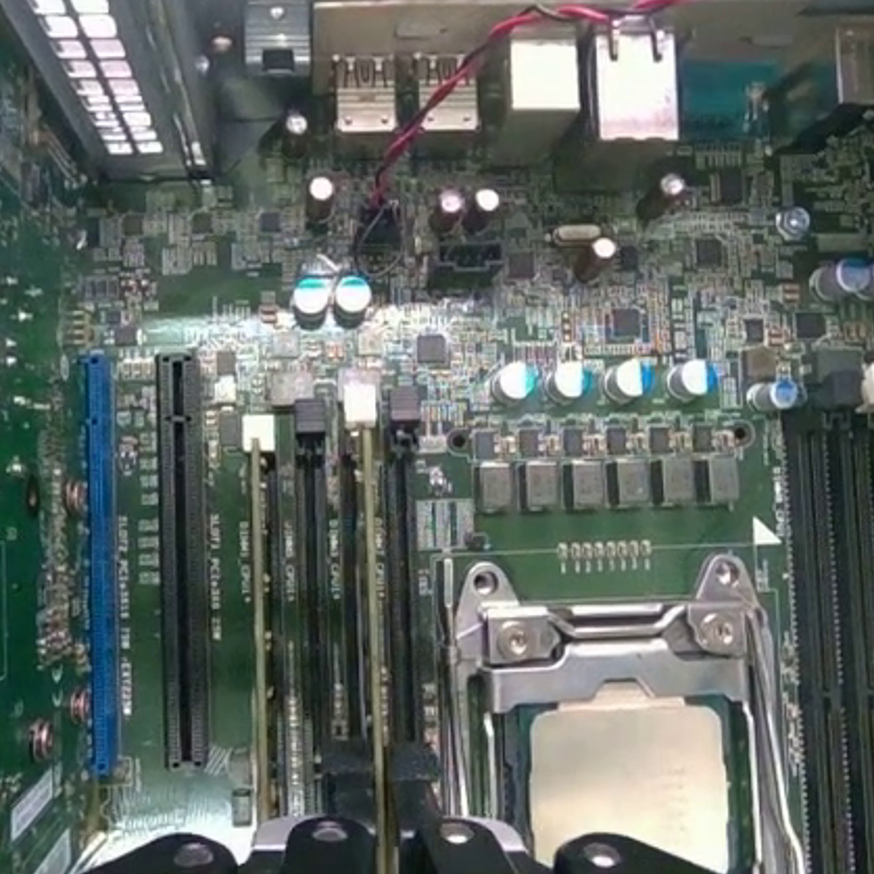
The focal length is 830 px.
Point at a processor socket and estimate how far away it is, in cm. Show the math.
Position in the image: (628, 747)
Opposite edges: (531, 772), (727, 779)
Apparent size = √((727 - 531)² + (779 - 772)²) = 196 px
Actual size ≈ 4.3 cm
Depth = focal length × actual size / apparent size = 830 × 4.3 / 196 = 18.2 cm
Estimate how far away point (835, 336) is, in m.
0.19
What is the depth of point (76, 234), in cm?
17.6
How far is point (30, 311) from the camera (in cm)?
14.2
